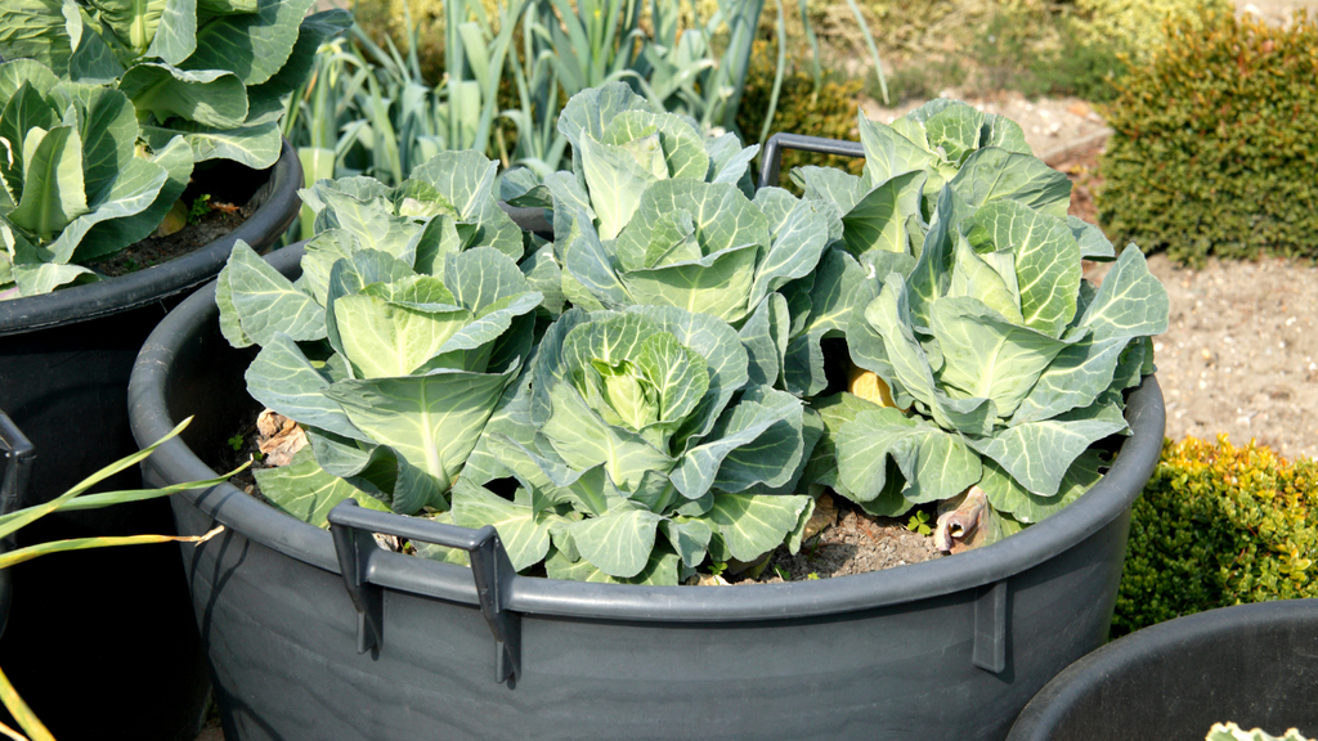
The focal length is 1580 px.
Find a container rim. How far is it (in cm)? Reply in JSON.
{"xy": [626, 596], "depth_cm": 129.3}
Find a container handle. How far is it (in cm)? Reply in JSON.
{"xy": [467, 539], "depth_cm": 126.1}
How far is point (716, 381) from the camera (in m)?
1.466
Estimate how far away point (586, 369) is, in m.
1.436
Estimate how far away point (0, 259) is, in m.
1.811
